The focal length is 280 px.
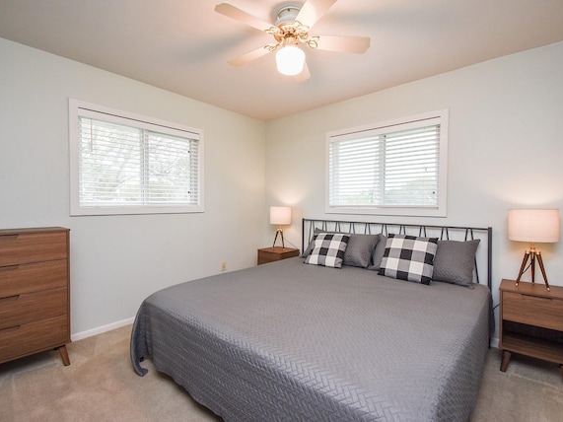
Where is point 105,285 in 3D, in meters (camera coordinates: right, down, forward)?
(-1.71, 0.72, 2.71)

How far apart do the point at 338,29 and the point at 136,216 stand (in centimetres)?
256

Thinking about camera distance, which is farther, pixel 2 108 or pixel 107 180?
pixel 107 180

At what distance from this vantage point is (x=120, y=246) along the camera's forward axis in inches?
111

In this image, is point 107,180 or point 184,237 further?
point 184,237

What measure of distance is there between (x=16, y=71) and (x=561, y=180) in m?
4.39

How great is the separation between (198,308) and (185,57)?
2.08 meters

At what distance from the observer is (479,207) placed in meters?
2.52

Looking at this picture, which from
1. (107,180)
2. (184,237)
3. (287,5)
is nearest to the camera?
(287,5)

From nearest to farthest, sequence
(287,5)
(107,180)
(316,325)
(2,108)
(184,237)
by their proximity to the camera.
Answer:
(316,325) < (287,5) < (2,108) < (107,180) < (184,237)

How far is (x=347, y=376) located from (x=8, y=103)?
3.04 m

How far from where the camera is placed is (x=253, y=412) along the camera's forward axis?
1.26 m

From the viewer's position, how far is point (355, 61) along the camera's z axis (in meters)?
2.46

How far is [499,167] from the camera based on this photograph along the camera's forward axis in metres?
2.42

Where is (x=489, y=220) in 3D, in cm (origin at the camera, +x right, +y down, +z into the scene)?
(184, 8, 246)

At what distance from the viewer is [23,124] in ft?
7.44

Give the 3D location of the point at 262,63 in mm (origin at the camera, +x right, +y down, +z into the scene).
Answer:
(-168, -1327, 2516)

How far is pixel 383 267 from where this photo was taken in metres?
2.55

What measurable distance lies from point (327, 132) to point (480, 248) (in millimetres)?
2085

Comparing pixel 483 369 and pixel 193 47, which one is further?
pixel 193 47

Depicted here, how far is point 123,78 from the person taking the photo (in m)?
2.81

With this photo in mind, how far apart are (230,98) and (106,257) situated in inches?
86.5

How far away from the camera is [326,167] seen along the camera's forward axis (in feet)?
11.7
